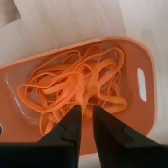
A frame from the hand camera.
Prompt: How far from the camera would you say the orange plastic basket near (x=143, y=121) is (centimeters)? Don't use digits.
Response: Fourteen centimetres.

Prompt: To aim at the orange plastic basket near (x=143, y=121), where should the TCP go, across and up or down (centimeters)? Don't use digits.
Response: Five centimetres to the right, then three centimetres down.

